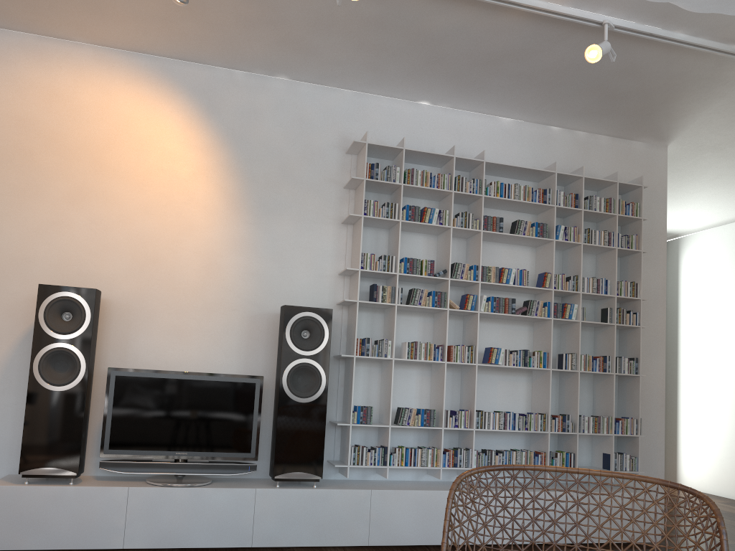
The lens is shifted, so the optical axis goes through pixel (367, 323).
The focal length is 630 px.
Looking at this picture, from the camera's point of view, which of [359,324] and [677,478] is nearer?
[359,324]

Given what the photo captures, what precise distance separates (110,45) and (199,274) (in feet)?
4.66

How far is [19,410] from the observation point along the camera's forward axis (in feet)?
11.3

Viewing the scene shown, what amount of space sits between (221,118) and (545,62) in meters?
1.93

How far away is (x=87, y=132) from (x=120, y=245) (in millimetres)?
675

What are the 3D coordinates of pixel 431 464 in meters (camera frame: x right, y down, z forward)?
(0.39, 0.85, 3.82)

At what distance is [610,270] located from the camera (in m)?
4.30

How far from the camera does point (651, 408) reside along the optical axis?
449 centimetres

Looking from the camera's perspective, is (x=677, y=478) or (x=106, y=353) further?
(x=677, y=478)

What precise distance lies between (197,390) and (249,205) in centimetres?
116

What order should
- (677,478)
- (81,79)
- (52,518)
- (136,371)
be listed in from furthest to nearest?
1. (677,478)
2. (81,79)
3. (136,371)
4. (52,518)

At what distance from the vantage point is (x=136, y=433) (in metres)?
3.41

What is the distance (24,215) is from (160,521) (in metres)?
1.84

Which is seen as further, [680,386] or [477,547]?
[680,386]

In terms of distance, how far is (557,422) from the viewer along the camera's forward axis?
13.3 ft

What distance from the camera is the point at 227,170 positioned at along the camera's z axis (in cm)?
384

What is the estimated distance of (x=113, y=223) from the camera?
364 centimetres

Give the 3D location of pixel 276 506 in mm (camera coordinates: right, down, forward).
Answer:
(-488, 983, 3410)

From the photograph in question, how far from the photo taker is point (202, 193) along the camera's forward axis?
3787 mm

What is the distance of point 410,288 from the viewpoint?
409 centimetres

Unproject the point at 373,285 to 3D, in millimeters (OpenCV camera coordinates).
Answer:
(37, -224, 3807)

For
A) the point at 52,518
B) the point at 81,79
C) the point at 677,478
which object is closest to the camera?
the point at 52,518

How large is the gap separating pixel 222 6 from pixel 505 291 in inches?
94.7
